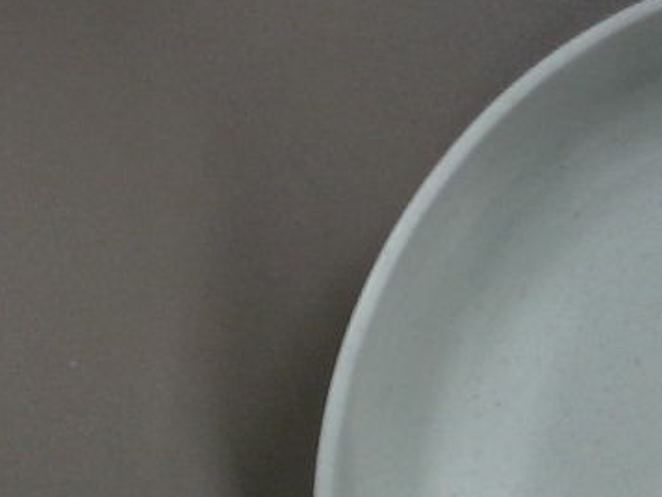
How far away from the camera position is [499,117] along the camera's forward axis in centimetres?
15.2

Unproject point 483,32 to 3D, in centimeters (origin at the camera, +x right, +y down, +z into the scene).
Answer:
(3.2, -4.5, 18.0)

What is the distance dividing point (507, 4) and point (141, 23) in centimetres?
7.6

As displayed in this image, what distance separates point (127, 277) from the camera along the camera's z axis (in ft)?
0.552

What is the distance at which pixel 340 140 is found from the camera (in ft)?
0.574

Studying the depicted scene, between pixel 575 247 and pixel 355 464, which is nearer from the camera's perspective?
pixel 355 464

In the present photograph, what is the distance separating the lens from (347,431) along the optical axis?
14.9 centimetres

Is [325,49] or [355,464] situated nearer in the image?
[355,464]

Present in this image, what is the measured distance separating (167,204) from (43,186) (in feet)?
0.080

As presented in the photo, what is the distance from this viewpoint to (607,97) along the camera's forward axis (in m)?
0.167

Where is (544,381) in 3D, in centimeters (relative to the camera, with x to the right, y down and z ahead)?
(4.2, 2.6, 17.3)

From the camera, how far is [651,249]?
0.582 feet

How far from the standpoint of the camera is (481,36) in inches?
7.08

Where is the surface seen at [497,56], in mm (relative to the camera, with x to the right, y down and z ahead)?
(35, -40, 180)

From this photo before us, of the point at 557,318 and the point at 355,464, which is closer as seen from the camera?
the point at 355,464

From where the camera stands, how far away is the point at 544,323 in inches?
6.84

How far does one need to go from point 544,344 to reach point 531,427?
0.054ft

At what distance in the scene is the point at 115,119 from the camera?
6.71 inches

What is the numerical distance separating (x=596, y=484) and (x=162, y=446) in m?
0.085

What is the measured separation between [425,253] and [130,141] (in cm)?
6.3

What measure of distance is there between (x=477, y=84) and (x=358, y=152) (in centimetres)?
2.9
